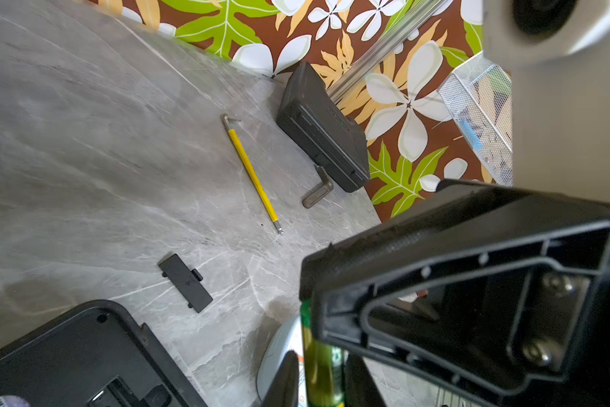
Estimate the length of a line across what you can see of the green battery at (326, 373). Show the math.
True size ≈ 1.2 cm
Edges: (305, 375), (343, 372)
Size in pixels = √((343 − 305)² + (375 − 372)²) = 38 px
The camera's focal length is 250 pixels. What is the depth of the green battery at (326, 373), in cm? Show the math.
Distance = focal length × true size ÷ size in pixels = 250 × 1.2 ÷ 38 = 7.9 cm
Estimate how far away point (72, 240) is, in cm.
19.0
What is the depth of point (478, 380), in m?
0.07
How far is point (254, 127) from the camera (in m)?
0.42
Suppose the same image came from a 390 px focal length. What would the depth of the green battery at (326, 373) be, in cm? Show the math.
Distance = focal length × true size ÷ size in pixels = 390 × 1.2 ÷ 38 = 12.3 cm
